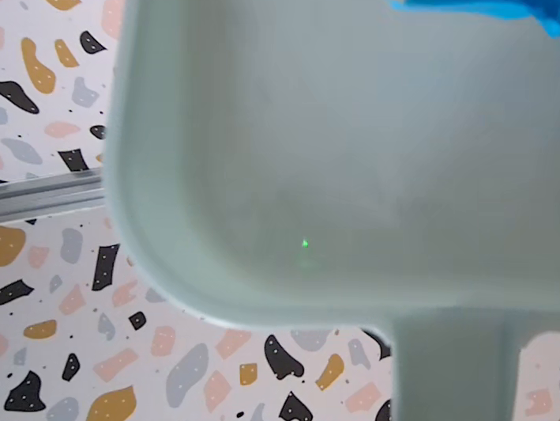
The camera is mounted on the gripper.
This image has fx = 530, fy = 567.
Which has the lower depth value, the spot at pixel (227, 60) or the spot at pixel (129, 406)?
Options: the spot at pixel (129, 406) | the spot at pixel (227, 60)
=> the spot at pixel (227, 60)
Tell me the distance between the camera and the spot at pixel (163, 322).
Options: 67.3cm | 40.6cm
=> 67.3cm
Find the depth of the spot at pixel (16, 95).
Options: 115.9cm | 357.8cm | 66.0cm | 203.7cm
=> 66.0cm
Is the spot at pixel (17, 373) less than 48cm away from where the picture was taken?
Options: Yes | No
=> No
